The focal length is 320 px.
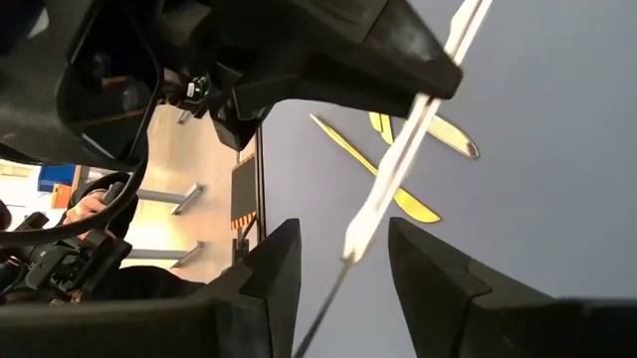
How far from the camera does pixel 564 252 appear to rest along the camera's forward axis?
0.627 ft

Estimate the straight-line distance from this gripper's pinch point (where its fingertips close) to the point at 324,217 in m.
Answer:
0.270

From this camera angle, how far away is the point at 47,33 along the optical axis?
0.247 ft

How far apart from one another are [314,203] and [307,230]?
3.5cm

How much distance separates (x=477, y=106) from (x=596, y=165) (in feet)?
0.291

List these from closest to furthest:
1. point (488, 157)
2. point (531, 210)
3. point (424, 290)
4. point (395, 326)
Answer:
1. point (424, 290)
2. point (531, 210)
3. point (488, 157)
4. point (395, 326)

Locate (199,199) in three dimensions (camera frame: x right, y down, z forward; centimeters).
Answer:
(-75.9, 14.3, 208.3)

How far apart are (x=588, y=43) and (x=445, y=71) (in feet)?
0.555

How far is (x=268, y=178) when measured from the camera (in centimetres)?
50.3

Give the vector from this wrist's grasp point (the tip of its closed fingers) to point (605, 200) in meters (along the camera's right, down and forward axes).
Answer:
(0.152, -0.005, 0.071)

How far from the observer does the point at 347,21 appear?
94 mm

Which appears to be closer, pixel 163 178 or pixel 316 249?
pixel 316 249

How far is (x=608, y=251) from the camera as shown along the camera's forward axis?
176mm

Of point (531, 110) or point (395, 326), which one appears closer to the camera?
point (531, 110)

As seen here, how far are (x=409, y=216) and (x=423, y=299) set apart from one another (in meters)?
0.211

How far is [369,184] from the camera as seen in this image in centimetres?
32.8

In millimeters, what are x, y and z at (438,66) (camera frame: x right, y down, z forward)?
(37, -34, 99)

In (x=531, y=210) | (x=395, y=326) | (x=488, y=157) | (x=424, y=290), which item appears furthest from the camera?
(x=395, y=326)

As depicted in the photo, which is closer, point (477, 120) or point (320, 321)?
point (477, 120)

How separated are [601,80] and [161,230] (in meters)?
2.791

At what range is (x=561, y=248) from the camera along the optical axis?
193 mm

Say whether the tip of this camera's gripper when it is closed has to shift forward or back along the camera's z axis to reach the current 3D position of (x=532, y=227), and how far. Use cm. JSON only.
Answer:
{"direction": "forward", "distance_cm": 9.8}

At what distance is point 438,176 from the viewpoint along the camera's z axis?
267 millimetres

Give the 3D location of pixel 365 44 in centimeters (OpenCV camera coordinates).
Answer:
(1.5, -4.0, 9.7)

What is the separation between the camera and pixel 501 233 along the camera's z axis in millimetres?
221

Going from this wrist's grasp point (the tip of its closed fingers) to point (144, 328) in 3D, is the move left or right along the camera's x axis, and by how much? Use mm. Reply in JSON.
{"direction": "left", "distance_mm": 30}

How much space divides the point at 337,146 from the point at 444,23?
0.164 metres
